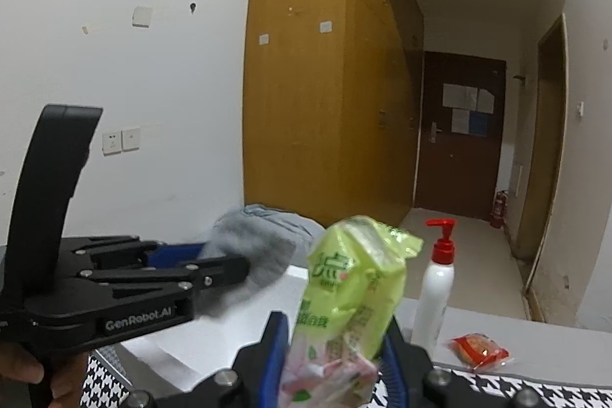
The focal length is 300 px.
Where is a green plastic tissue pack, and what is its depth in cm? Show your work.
Position in the image: (355, 286)
Edges: (298, 311), (382, 340)
Apparent span = √((382 - 298)² + (340 - 311)²) = 89 px
Real span ≈ 3.0 cm
Depth = focal length · real span / apparent span = 300 · 3.0 / 89 = 10.1 cm
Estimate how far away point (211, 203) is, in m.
1.482
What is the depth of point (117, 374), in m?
0.317
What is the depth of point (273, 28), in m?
1.286
